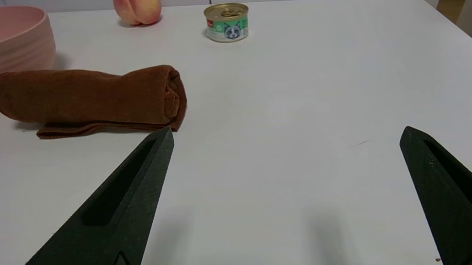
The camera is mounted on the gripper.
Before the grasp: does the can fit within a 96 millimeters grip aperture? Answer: yes
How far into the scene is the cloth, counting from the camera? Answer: approx. 271 millimeters
